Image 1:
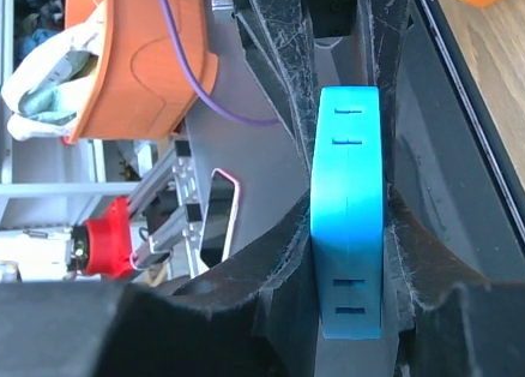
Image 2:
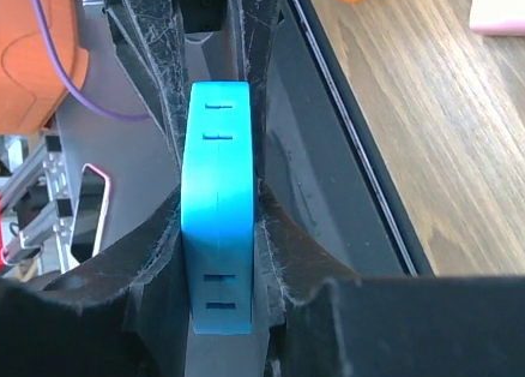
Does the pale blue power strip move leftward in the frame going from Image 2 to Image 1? No.
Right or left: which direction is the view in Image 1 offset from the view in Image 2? Left.
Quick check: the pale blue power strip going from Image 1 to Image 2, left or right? Left.
